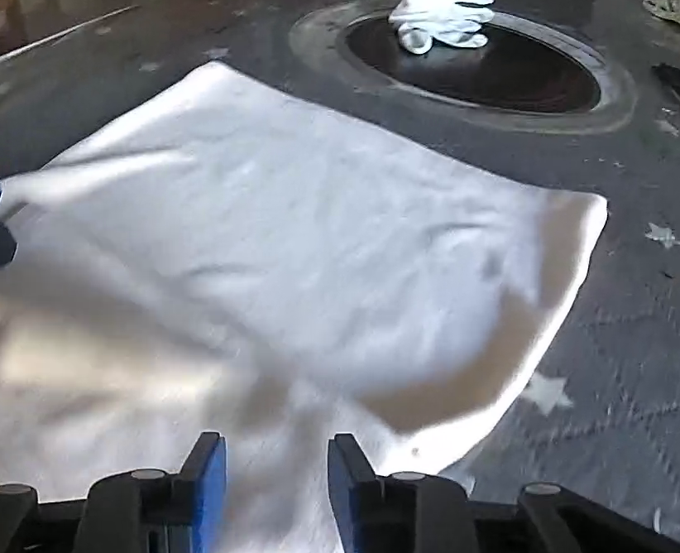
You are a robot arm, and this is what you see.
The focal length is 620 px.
What depth does the camera see the point near (x=440, y=16) at? Answer in centimetres. Round it.
Answer: 55 cm.
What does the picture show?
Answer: A robot gripper is in front of a white cloth spread on a dark grey surface with star shapes, with a dark oval and a bunched white item behind it.
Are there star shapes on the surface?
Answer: Yes, there are pale star shapes on the dark surface.
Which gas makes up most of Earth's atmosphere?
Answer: Nitrogen
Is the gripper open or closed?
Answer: It is open.
